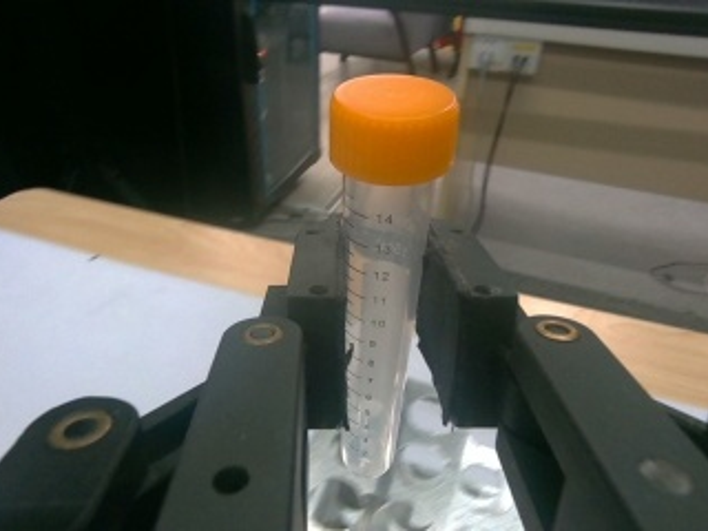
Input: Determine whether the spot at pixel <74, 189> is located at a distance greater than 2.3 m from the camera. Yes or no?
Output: no
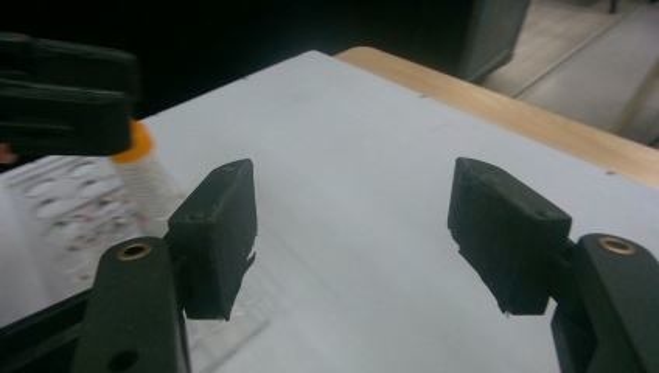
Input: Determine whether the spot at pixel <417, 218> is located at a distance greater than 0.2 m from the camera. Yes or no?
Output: yes
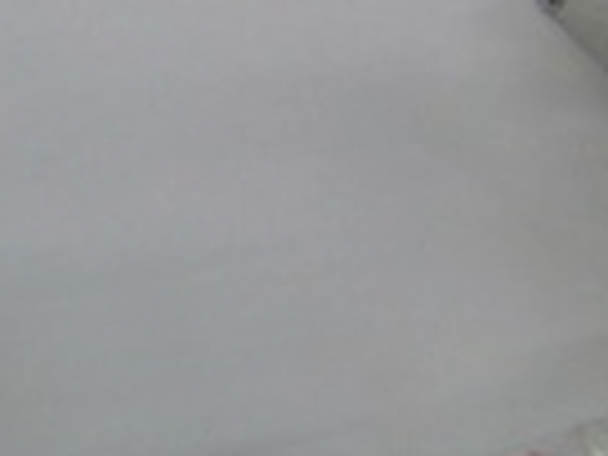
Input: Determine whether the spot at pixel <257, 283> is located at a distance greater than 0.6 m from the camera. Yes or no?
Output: no
